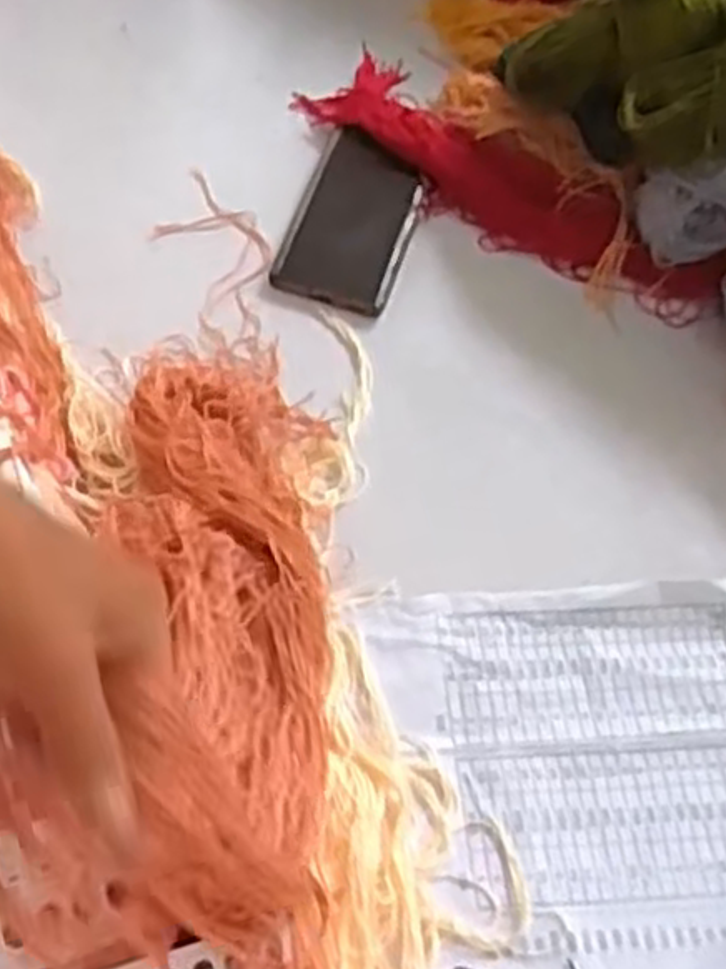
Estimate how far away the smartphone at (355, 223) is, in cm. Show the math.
Edges: (388, 151), (320, 303)
Real size parallel to the image plane ≈ 10.9 cm
Size in pixels = √((388 - 320)² + (303 - 151)²) = 167 px
Focal length ≈ 1160 px
Depth = focal length × real size / size in pixels = 1160 × 10.9 / 167 = 75.7 cm
